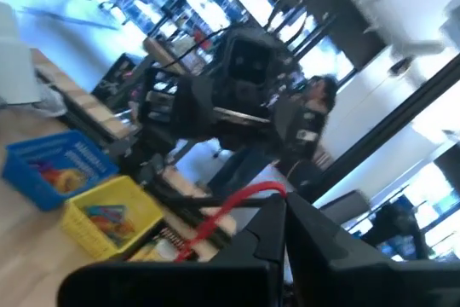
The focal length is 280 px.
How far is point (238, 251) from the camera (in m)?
0.06
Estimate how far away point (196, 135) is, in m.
0.23
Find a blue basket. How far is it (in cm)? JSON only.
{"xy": [65, 149], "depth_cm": 54.0}
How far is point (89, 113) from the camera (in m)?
0.68
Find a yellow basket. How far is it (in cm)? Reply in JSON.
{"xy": [119, 192], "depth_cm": 55.9}
